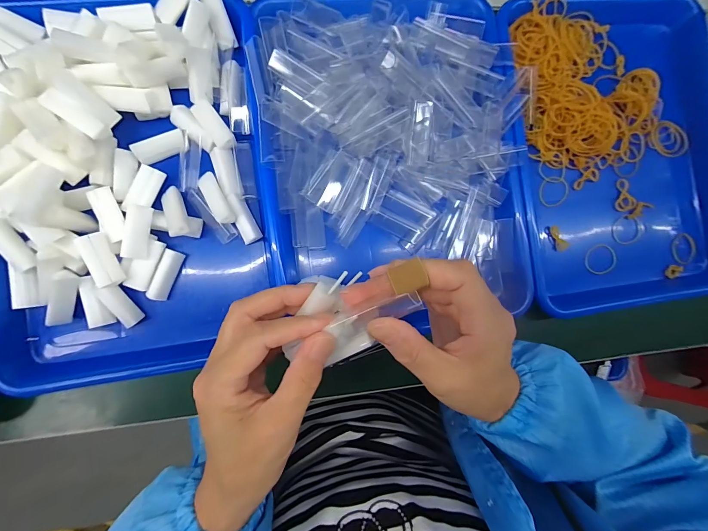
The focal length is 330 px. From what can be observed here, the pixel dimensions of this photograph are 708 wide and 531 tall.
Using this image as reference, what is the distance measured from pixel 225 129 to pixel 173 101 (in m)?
0.058

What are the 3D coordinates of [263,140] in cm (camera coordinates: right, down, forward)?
(-8.0, -11.0, 28.8)

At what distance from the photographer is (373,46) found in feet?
0.984

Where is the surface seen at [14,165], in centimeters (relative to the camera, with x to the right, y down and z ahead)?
(-27.4, -8.0, 26.4)

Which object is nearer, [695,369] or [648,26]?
[648,26]

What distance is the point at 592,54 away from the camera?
14.17 inches

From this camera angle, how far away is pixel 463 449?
11.33 inches

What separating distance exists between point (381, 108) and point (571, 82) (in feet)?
0.720

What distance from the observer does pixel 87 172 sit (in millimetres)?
284

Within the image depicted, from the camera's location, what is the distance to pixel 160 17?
0.288 metres

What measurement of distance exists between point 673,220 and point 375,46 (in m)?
0.421

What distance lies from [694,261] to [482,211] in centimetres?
26.6

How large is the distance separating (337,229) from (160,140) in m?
0.175

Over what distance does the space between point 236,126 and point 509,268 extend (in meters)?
0.297

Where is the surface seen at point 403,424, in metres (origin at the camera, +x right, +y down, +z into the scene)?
(0.056, 0.181, 0.374)

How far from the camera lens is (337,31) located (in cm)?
29.9

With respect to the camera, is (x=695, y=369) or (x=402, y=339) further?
(x=695, y=369)

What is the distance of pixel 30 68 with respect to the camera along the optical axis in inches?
10.44

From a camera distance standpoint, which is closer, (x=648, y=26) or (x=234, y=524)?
(x=234, y=524)

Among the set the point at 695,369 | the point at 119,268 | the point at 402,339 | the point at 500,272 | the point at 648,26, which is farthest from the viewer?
the point at 695,369

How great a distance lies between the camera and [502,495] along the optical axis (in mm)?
223

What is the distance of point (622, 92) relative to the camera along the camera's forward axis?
356mm

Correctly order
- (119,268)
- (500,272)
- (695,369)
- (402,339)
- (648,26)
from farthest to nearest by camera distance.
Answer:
(695,369) → (648,26) → (500,272) → (119,268) → (402,339)
